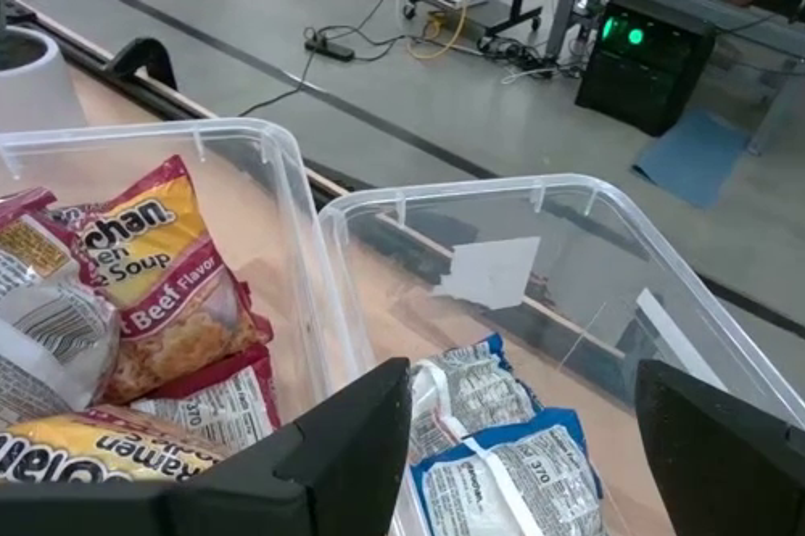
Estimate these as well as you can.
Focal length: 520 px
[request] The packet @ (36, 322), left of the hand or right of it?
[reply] left
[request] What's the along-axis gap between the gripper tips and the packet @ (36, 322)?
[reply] 9 centimeters
